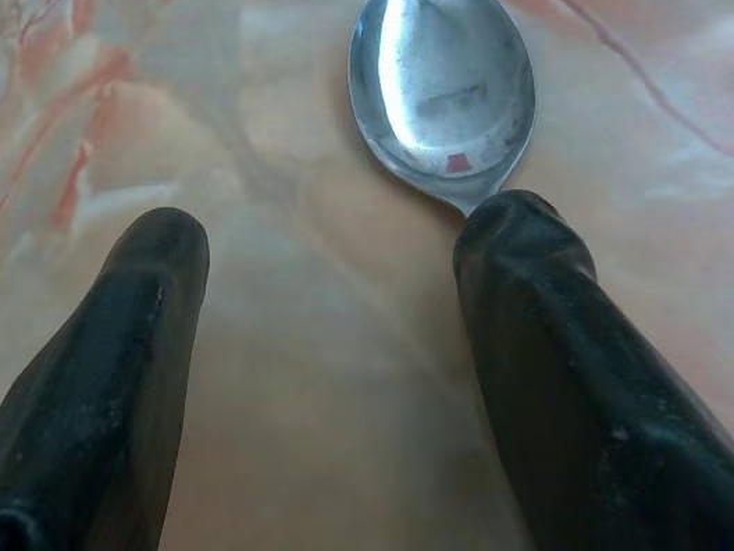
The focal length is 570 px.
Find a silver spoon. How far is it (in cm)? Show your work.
Position in the image: (438, 63)
Endpoints: (354, 29), (530, 134)
Size in the image = sqrt((530 - 354)^2 + (134 - 29)^2) = 205 px
Real size ≈ 5.4 cm
Depth = focal length * real size / size in the image = 570 * 5.4 / 205 = 15.0 cm
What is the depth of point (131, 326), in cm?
6.6
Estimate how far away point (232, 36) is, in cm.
17.9
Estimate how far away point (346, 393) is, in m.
0.12
